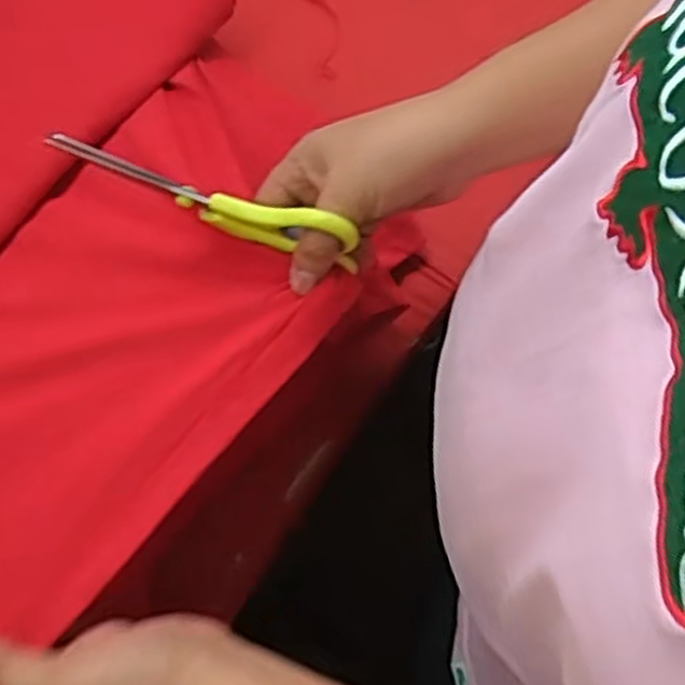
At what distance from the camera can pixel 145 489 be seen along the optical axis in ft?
1.53

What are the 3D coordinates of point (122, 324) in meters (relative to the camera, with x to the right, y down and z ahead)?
(-0.128, -0.011, 0.486)

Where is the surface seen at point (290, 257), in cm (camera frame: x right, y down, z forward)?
(-3.1, -5.0, 49.1)

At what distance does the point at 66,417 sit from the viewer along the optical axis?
46.7cm

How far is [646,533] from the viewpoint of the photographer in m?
0.25

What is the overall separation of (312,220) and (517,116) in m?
0.12

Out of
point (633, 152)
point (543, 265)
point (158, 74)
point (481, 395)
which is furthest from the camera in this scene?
point (158, 74)

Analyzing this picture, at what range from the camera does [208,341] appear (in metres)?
0.48

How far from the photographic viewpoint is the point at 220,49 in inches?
24.79

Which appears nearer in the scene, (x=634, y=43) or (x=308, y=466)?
(x=634, y=43)

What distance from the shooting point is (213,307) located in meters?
0.48

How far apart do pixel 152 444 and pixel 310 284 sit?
12.3 centimetres

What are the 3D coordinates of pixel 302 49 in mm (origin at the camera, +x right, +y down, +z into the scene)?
(-33, -239, 667)

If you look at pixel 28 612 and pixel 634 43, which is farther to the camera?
pixel 28 612

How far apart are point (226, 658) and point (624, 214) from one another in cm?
27.4

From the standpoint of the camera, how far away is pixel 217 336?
0.48 m

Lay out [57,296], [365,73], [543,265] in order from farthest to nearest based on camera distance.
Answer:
[365,73], [57,296], [543,265]

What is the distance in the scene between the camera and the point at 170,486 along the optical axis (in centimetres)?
46.5

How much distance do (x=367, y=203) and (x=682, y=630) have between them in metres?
0.27

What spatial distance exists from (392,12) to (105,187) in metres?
0.31

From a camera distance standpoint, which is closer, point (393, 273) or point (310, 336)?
point (310, 336)

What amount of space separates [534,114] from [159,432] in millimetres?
264

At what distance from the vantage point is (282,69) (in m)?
0.65
